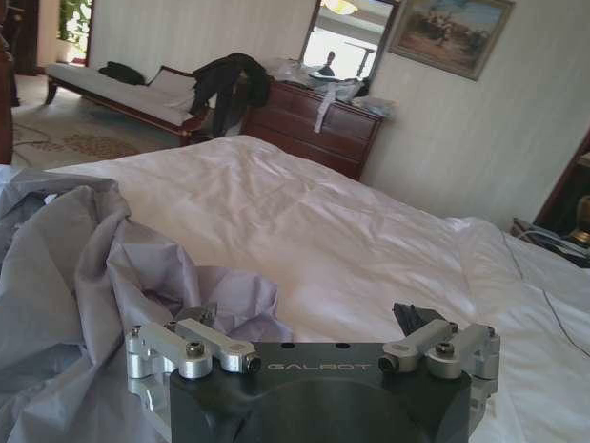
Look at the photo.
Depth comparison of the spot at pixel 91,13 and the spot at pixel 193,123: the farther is the spot at pixel 91,13.
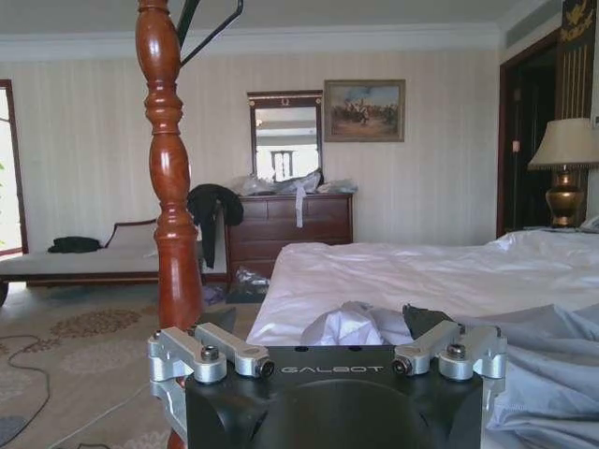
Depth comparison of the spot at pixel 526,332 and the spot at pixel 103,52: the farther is the spot at pixel 103,52.
